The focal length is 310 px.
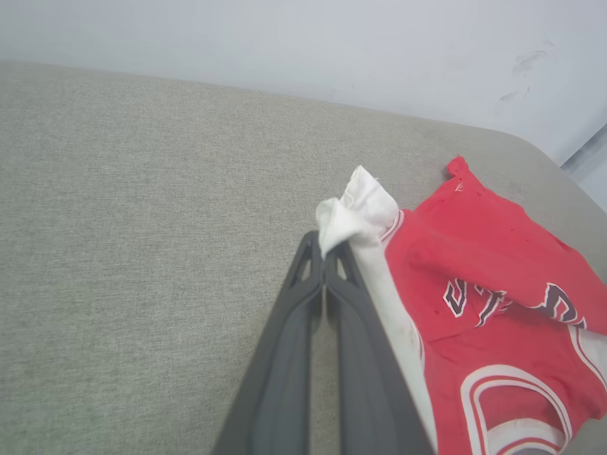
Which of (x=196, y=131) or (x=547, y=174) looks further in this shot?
(x=547, y=174)

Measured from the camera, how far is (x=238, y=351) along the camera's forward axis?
8.34 inches

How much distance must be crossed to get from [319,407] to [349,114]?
399 mm

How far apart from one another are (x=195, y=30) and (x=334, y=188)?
39.6cm

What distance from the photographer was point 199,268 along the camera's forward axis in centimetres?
23.8

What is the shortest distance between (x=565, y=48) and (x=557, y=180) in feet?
1.341

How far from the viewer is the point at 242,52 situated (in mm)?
548

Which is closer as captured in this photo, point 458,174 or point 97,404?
point 97,404

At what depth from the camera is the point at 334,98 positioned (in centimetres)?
65.5

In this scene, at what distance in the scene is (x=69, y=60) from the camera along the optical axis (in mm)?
504

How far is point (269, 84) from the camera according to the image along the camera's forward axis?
1.976 feet

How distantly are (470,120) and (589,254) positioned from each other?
20.02 inches

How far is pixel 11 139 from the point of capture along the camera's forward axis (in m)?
0.276

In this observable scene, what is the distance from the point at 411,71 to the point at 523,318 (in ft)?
1.826

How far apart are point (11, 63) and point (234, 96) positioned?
249 mm

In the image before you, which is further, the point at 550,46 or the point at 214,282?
the point at 550,46

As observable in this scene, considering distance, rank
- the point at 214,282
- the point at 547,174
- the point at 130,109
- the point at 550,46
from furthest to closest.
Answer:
the point at 550,46 > the point at 547,174 > the point at 130,109 > the point at 214,282

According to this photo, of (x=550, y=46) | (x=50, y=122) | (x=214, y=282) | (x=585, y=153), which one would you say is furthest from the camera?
(x=585, y=153)

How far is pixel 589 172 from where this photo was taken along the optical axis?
38.48 inches

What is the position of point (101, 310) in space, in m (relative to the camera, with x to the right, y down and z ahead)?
(-0.128, 0.053, 0.207)

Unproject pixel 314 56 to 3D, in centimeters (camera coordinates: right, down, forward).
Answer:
(2.1, -32.8, 57.8)

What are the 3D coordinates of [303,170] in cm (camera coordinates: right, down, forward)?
(0.1, -6.2, 33.6)

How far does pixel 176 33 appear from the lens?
1.657 feet
